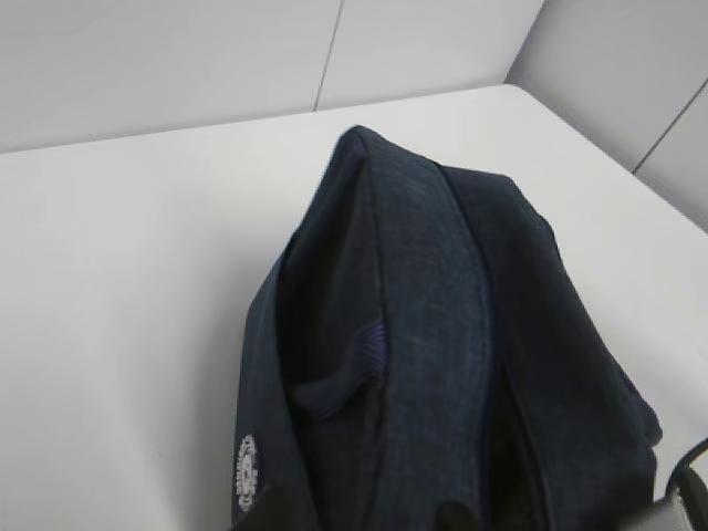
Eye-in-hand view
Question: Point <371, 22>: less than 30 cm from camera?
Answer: No

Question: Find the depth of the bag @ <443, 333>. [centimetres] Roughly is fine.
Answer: Around 20 cm

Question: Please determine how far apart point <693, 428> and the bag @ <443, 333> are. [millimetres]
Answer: Around 348 mm

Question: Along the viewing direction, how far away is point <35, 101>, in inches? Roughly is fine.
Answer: Around 16 in

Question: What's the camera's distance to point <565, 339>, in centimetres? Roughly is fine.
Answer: Around 23 cm

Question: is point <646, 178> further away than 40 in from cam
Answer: No

